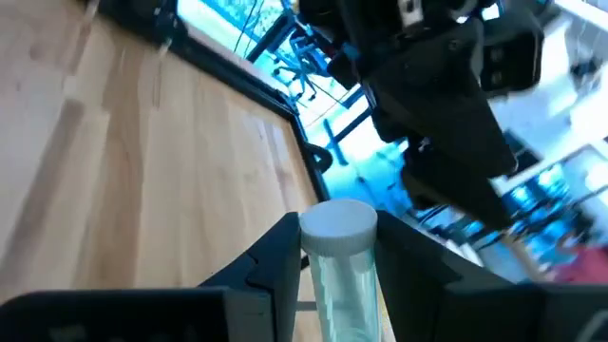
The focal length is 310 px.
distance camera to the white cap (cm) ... 9.7
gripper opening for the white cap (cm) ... 2.3
